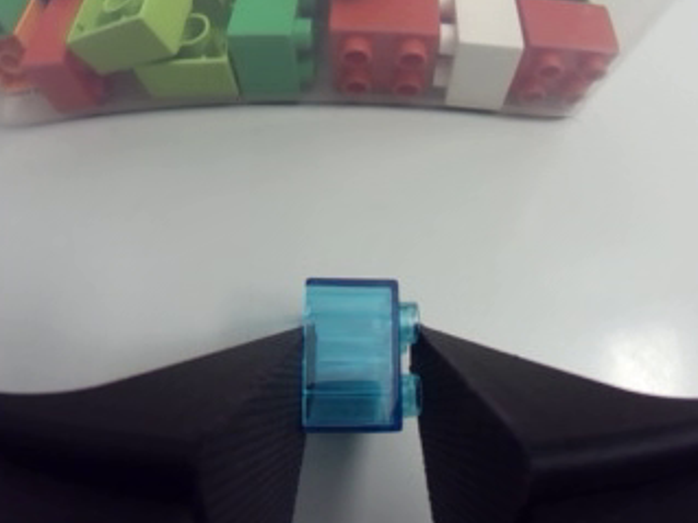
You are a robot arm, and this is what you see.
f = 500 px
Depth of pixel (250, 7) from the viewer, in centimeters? 11.0 cm.
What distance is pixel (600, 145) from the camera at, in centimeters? 15.2 cm.
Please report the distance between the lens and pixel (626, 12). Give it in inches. 4.0 in.
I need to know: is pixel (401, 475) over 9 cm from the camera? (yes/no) Yes.
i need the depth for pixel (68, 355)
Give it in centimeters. 13.0 cm.
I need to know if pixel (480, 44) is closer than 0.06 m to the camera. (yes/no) No.
